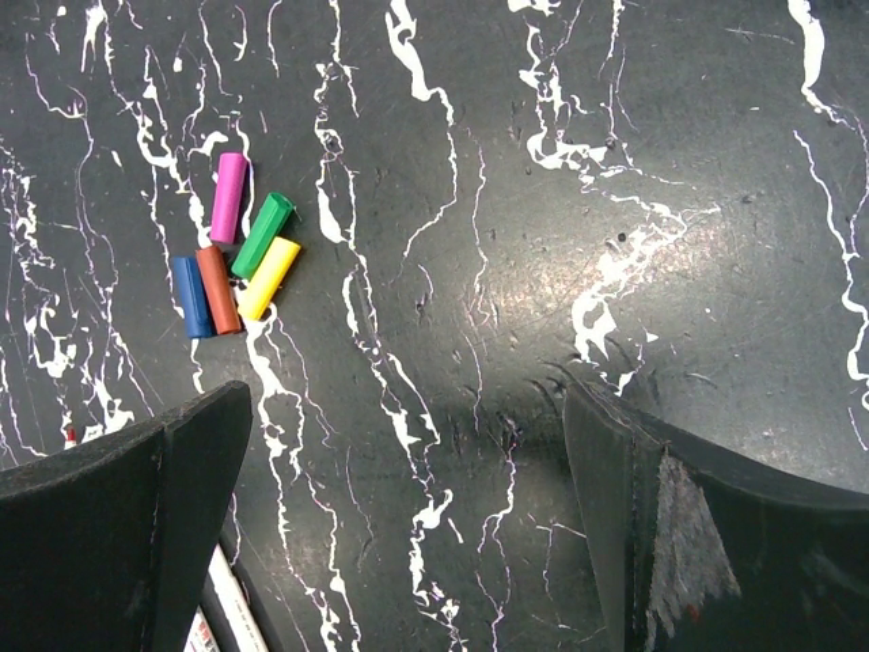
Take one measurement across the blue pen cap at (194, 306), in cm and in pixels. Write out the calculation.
True size ≈ 3.9 cm
Endpoints: (184, 258), (201, 337)
Size in the image = √((201 − 184)² + (337 − 258)²) = 81 px
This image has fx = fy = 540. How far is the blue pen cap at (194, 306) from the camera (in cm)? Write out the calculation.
Distance from the camera = focal length × true size / size in the image = 540 × 3.9 / 81 = 26.0 cm
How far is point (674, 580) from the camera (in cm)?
8.5
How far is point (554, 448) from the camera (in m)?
0.21
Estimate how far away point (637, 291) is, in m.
0.20
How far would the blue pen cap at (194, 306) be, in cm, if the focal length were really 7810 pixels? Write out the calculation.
Distance from the camera = focal length × true size / size in the image = 7810 × 3.9 / 81 = 376.0 cm
